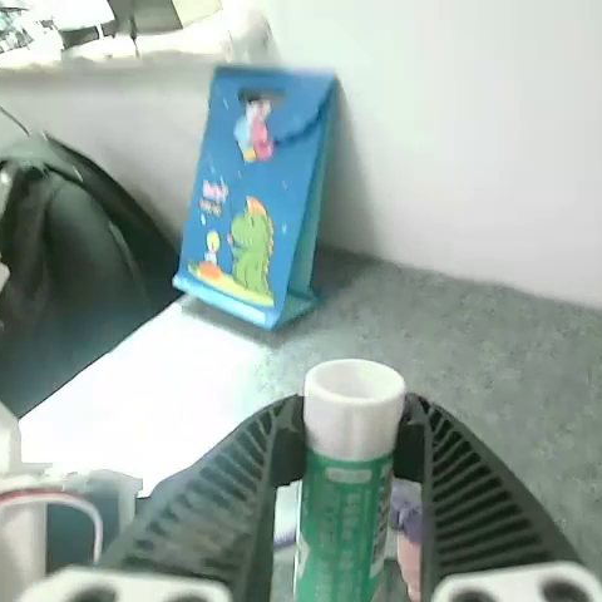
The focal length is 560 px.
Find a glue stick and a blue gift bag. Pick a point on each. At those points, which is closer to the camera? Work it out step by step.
Glue stick: at (346, 484), depth ≈ 11.9 cm
Blue gift bag: at (258, 196), depth ≈ 63.2 cm
Depths: 11.9 < 63.2
Answer: glue stick
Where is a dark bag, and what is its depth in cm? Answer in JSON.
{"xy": [48, 264], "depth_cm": 84.3}
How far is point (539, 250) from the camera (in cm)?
55.4
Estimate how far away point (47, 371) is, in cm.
91.1
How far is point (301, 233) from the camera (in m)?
0.60
